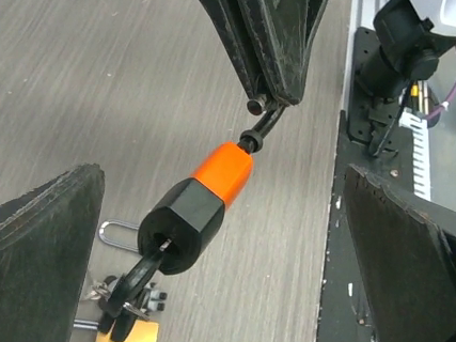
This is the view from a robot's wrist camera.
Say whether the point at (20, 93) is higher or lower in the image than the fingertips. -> In the image, the point at (20, 93) appears higher than the fingertips.
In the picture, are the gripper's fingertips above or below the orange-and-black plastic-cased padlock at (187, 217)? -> In the picture, the gripper's fingertips are above the orange-and-black plastic-cased padlock at (187, 217).
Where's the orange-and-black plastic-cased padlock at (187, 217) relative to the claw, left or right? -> Left for the orange-and-black plastic-cased padlock at (187, 217).
